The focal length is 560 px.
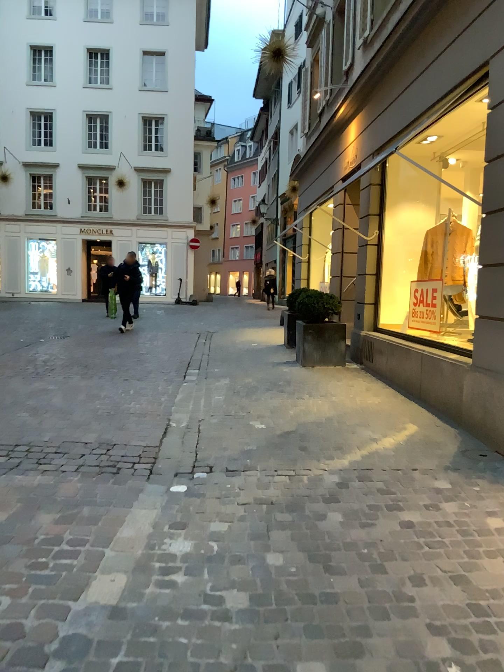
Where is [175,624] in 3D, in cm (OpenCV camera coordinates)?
(-27, 105, 198)

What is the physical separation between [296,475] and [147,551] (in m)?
1.25

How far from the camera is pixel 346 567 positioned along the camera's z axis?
239 centimetres

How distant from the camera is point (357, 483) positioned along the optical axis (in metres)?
3.36

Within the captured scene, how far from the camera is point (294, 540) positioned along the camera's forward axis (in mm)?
2633

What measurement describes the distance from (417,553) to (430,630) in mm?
535

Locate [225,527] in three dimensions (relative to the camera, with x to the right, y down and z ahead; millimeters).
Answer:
(-124, 983, 2762)

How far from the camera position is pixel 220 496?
3148 millimetres

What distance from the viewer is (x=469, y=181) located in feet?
14.5

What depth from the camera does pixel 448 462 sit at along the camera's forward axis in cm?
373

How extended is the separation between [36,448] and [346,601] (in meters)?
2.44

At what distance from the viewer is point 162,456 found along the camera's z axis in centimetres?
375

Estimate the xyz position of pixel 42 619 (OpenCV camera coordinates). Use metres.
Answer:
(-0.74, 1.03, 1.97)

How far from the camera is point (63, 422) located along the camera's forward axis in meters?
4.40

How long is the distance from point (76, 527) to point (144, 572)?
1.72 feet

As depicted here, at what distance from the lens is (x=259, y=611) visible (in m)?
2.07
